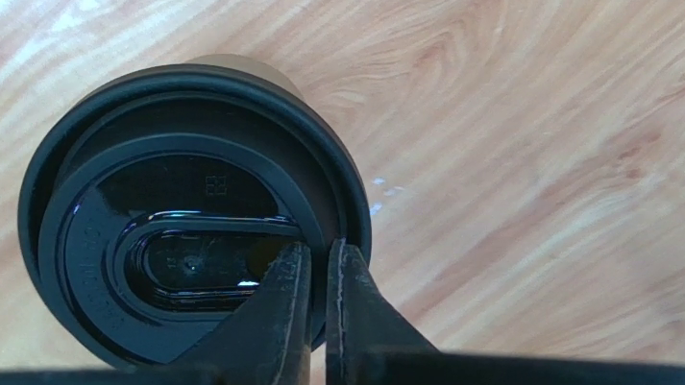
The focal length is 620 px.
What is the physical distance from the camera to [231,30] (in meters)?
0.239

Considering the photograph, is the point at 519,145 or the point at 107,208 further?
the point at 519,145

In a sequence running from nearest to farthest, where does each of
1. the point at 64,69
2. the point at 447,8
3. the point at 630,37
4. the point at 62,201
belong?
the point at 62,201
the point at 64,69
the point at 447,8
the point at 630,37

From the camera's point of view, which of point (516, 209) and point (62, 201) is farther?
point (516, 209)

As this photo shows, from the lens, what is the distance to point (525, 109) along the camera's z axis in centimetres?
27.5

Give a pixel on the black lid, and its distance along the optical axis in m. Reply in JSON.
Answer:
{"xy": [192, 235], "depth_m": 0.145}

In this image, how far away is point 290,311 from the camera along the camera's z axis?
0.100 meters

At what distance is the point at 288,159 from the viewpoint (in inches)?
5.61

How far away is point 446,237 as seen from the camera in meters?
0.288

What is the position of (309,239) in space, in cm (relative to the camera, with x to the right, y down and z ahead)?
(-0.8, 1.1, 14.3)

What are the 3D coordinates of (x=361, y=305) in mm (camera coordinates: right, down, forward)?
(3, 19, 104)

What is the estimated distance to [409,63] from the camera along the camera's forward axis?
0.845 ft

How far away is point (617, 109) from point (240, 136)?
0.682 feet

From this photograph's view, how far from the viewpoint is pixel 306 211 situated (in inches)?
5.54

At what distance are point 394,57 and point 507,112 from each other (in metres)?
0.058

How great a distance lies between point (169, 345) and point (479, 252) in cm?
17.8

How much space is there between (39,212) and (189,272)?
0.040m

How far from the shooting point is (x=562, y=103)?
0.277 m
